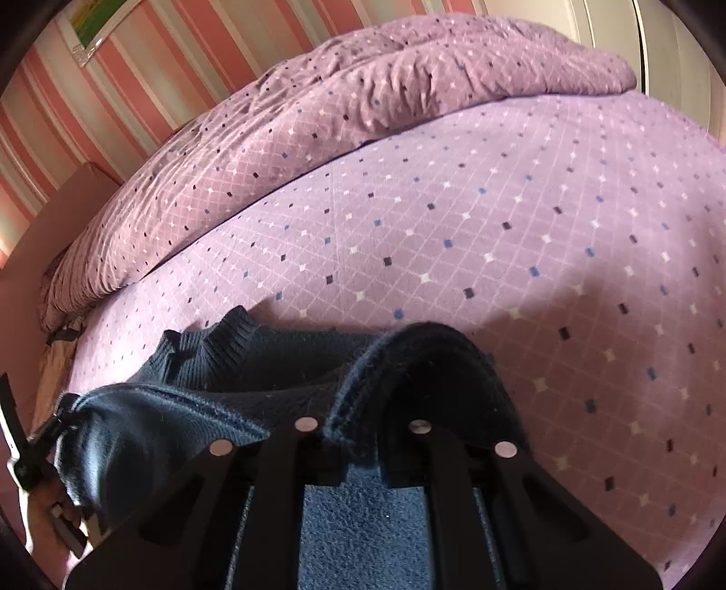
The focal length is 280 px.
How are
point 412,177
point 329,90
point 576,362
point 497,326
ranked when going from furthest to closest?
point 329,90, point 412,177, point 497,326, point 576,362

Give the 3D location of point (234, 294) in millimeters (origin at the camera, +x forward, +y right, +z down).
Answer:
(285, -142, -5)

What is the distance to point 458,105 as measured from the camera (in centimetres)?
34.3

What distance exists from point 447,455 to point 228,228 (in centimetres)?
43.2

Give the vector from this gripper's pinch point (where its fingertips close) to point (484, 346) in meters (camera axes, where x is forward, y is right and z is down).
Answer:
(0.032, 0.074, -0.007)

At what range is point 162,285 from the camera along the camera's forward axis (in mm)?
398

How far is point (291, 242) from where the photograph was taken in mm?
294

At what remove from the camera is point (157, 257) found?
0.435 metres

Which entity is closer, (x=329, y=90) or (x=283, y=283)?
(x=283, y=283)

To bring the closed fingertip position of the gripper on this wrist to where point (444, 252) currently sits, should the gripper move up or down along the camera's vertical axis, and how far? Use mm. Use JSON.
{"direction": "up", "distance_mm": 73}

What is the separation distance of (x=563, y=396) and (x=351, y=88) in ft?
1.412

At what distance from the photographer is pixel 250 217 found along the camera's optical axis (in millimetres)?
379

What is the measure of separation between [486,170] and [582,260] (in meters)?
0.140

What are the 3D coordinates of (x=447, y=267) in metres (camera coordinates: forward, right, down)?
(0.204, 0.063, -0.024)

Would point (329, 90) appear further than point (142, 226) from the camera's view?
No

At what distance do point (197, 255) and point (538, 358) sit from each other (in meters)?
0.462

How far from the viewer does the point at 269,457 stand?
0.062 meters

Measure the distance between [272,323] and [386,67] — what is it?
39.0 cm

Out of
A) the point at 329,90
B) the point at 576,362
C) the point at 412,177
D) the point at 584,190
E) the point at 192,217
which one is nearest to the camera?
the point at 576,362

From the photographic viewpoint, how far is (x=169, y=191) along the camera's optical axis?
39.0cm

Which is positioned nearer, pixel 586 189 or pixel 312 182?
pixel 586 189

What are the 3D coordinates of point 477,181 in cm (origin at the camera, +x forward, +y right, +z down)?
(24.1, 11.1, -11.5)

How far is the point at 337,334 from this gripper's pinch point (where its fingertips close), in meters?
0.071

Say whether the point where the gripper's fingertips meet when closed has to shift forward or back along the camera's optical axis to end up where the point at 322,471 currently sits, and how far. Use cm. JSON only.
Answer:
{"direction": "back", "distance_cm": 6.5}

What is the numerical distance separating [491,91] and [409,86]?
0.135 metres

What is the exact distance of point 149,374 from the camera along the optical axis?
0.253 meters

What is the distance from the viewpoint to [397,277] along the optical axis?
0.708ft
